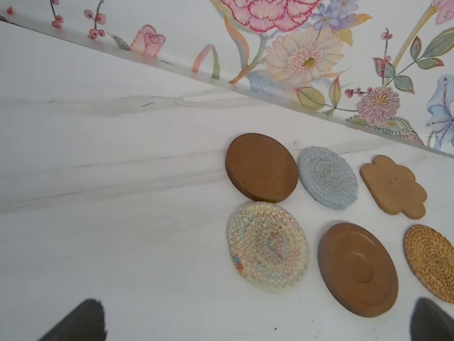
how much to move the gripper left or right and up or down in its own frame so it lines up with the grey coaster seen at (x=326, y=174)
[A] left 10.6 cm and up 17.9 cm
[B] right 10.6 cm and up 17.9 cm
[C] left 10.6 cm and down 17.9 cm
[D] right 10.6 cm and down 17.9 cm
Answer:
D
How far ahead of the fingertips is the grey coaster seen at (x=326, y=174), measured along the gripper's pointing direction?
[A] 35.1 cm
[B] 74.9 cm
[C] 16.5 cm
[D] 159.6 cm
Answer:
A
